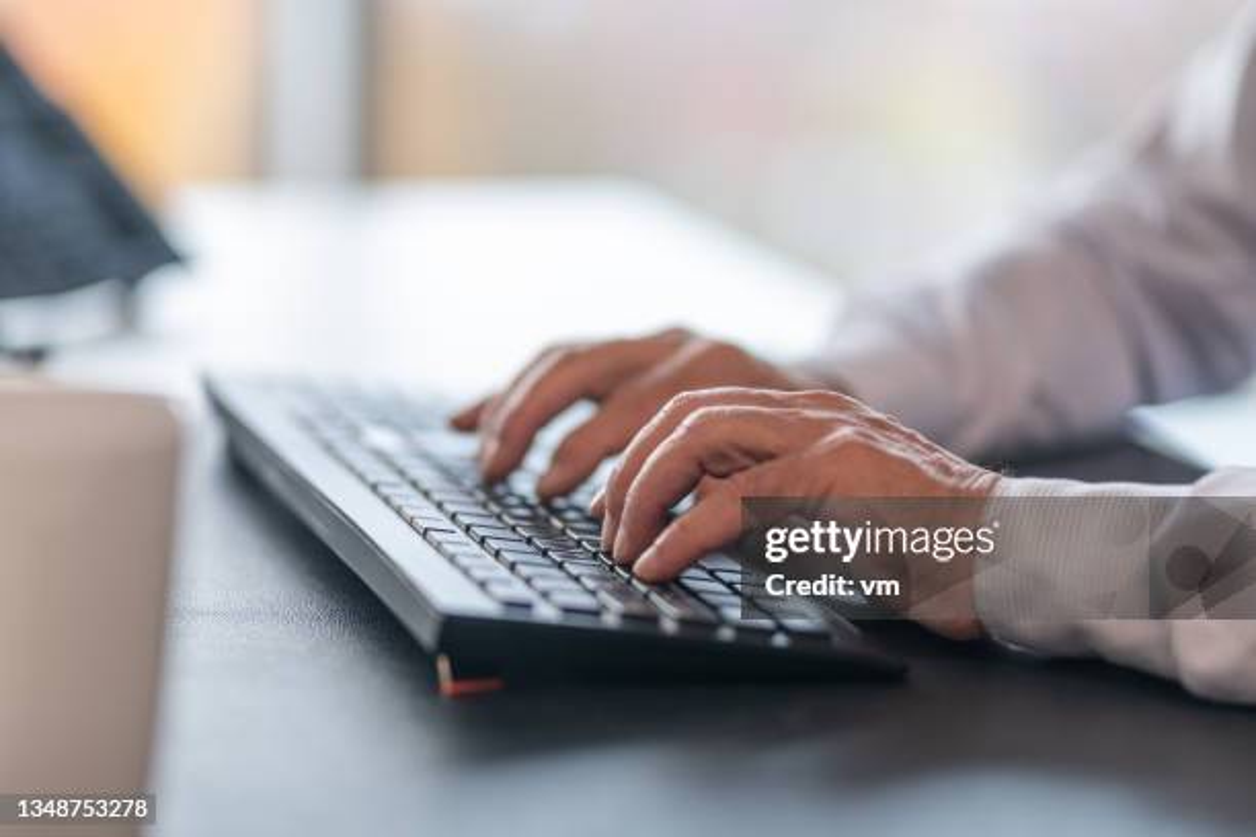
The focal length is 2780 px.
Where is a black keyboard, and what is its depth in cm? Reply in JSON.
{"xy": [512, 536], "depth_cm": 114.8}
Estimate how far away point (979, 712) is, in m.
1.063
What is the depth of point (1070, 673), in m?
1.121
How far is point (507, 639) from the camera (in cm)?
101.6
